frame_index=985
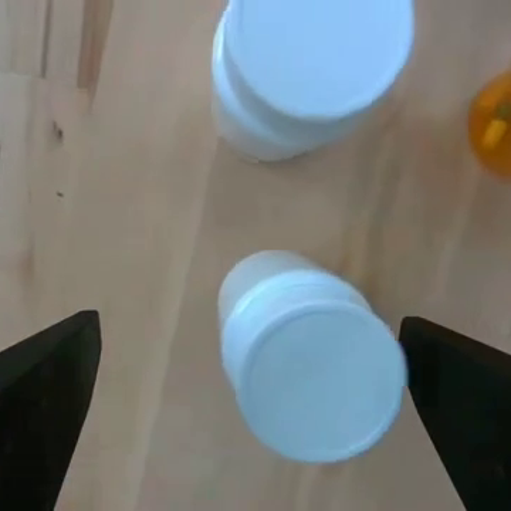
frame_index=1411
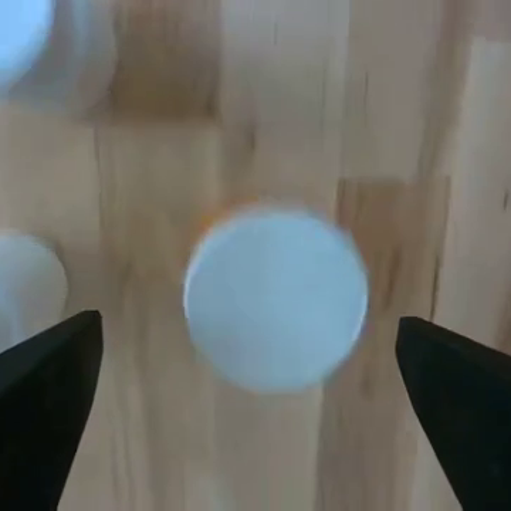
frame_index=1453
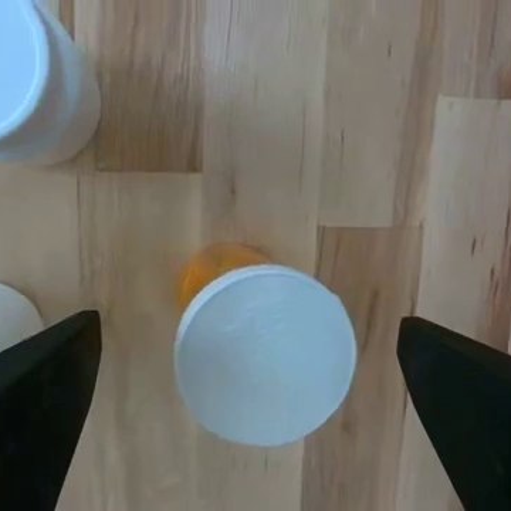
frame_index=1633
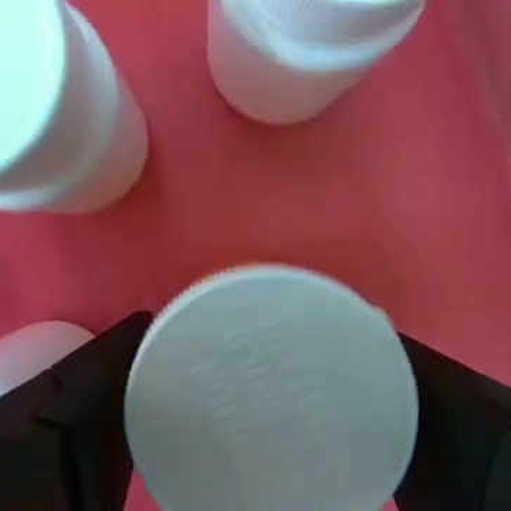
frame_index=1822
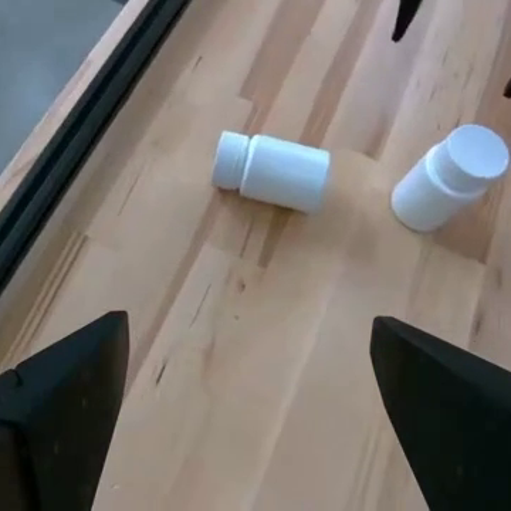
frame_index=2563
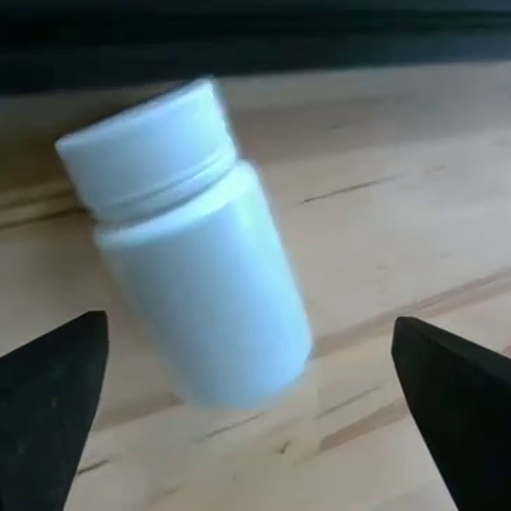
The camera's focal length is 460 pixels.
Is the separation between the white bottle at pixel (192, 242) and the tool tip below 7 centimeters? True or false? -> true
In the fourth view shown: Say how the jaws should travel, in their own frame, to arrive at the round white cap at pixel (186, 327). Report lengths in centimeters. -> 1.5 centimeters to the left, 2.2 centimeters up and 3.4 centimeters back
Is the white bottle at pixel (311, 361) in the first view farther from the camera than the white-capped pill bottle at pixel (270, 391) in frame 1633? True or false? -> true
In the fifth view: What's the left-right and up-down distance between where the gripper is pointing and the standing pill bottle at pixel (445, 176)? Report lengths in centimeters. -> 11.9 centimeters to the right and 1.1 centimeters up
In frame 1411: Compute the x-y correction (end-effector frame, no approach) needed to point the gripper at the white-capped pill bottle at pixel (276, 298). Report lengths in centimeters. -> 0.4 centimeters to the right and 0.9 centimeters up
